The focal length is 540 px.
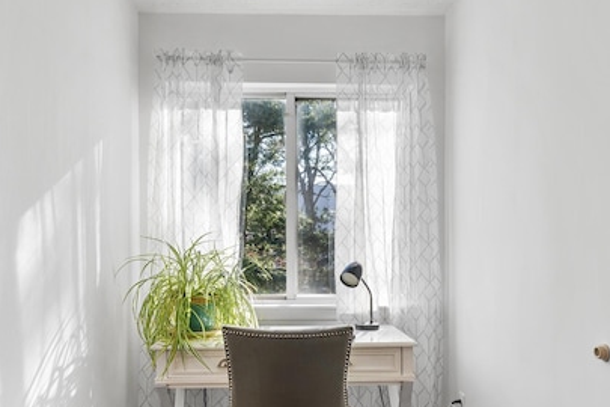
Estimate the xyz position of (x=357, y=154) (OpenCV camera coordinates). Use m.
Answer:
(0.28, -0.26, 2.92)

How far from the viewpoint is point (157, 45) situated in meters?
2.97

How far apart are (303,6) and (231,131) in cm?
78

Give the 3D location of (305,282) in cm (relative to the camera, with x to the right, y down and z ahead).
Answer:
(0, 45, 305)

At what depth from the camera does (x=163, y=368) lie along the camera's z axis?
7.86 feet

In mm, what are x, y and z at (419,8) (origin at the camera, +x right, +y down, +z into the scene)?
(616, -1047, 2963)

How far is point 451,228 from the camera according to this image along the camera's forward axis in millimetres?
2876

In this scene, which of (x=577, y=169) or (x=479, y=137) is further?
(x=479, y=137)

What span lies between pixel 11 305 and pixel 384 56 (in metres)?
2.23

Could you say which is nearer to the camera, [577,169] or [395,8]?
[577,169]

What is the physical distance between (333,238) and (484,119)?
1062 mm

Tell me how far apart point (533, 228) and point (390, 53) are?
1.47 m

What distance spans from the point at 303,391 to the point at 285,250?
4.07 ft

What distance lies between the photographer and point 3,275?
4.82ft

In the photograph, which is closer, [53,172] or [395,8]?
[53,172]

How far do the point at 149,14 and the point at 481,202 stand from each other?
6.60 feet

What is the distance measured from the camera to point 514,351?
2049 millimetres

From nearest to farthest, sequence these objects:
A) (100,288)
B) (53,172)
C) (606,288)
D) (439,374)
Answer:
1. (606,288)
2. (53,172)
3. (100,288)
4. (439,374)

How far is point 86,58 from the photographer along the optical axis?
2192mm

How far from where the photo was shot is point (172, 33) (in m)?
2.97

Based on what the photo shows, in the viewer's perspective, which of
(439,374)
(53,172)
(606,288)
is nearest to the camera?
(606,288)

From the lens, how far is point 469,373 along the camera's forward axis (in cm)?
255

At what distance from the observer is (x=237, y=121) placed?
2.91 m
